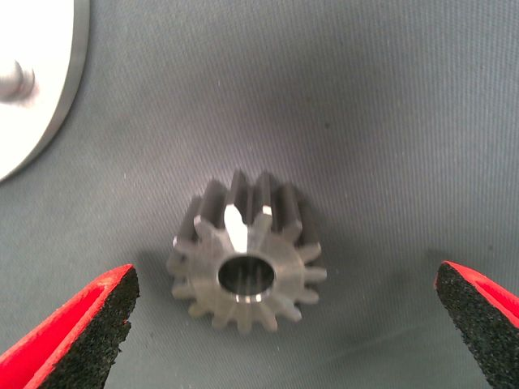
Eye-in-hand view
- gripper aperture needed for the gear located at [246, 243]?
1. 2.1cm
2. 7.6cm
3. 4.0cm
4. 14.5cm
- 3
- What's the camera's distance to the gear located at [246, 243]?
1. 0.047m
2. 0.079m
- 2
